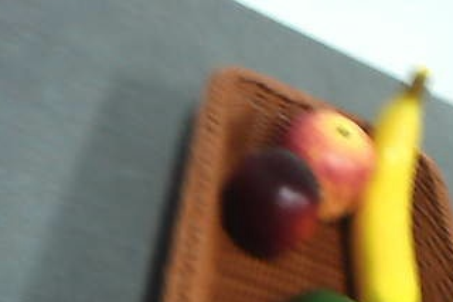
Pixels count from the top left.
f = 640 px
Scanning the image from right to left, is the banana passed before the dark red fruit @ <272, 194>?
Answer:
yes
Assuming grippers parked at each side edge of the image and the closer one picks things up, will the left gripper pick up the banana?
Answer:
no
